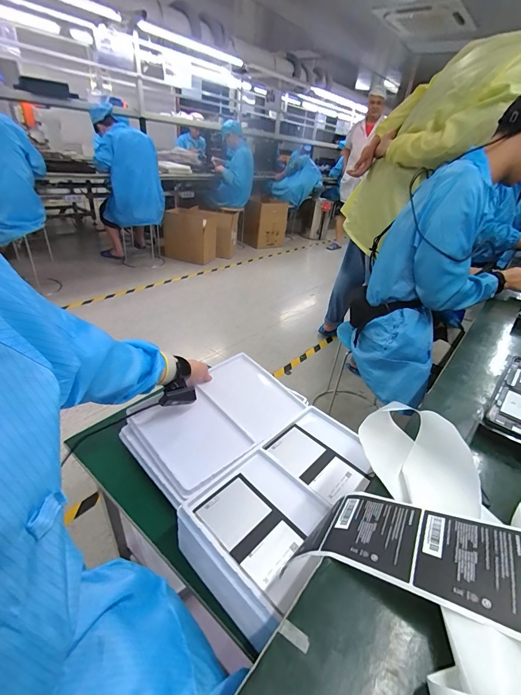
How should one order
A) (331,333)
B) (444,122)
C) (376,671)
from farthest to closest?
(331,333) > (444,122) > (376,671)

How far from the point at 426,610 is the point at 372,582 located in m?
0.041

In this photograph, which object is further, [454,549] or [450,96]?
[450,96]

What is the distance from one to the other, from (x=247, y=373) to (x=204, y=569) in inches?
16.77

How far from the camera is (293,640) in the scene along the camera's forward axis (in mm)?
244

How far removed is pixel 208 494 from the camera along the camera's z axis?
0.479 m

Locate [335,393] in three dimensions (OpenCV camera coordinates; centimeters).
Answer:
(38.7, 23.8, 166.7)

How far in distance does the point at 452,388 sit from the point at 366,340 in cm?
55.1

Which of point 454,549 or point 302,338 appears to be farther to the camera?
point 302,338

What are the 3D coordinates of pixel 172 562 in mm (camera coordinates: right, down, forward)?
(-135, 329, 492)

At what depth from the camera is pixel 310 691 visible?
0.726 ft

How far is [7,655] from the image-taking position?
0.190 meters

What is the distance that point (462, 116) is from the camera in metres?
1.085

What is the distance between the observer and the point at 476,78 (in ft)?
3.927

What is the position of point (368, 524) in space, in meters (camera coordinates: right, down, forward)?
(0.106, 0.174, 0.316)

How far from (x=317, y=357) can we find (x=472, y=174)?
1.241 meters

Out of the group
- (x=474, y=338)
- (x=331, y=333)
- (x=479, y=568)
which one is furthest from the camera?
(x=331, y=333)

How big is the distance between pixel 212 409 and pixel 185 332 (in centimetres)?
162.1

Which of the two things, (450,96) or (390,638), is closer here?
(390,638)

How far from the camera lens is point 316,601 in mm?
266

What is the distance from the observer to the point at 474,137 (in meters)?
1.139

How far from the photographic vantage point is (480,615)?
23.8 centimetres

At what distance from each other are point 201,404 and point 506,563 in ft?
1.796
